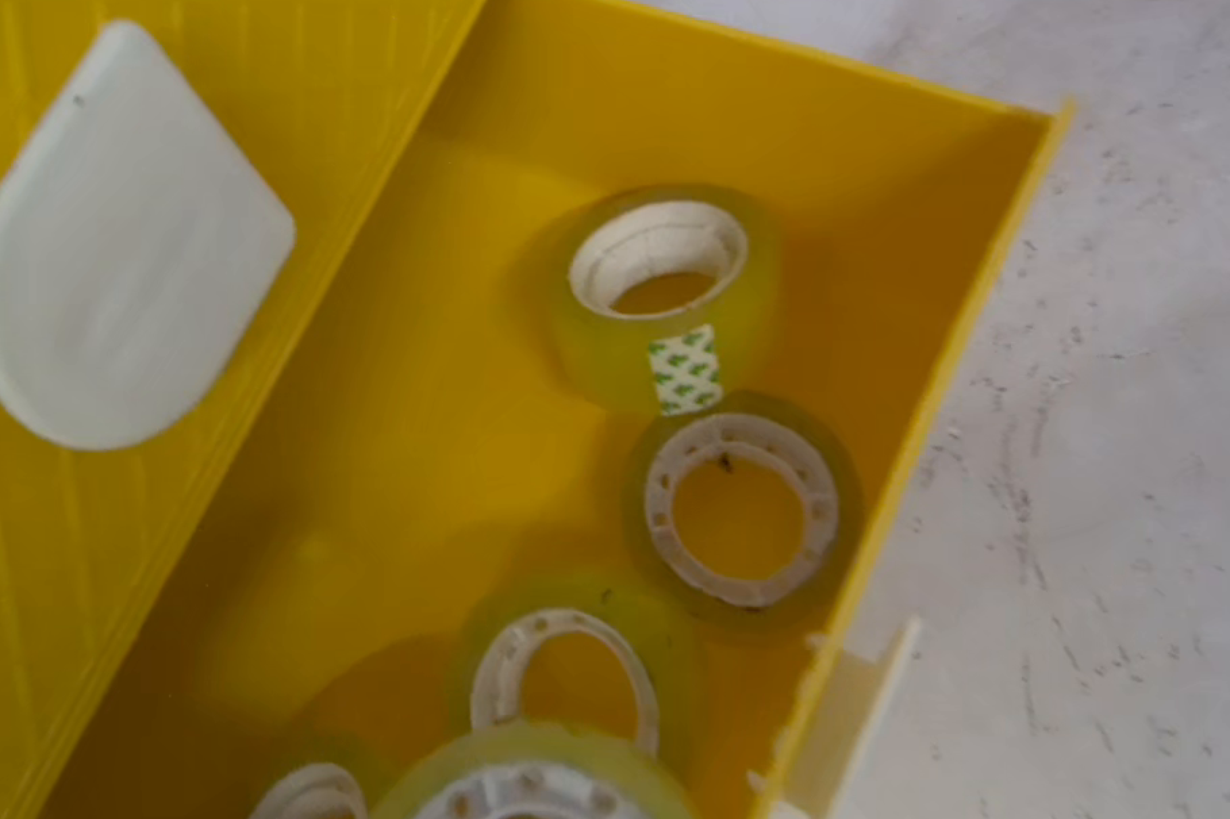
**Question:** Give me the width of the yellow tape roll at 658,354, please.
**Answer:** 0.045 m

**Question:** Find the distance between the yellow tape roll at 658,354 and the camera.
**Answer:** 0.171 m

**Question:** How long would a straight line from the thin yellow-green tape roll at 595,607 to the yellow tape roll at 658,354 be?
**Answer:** 0.046 m

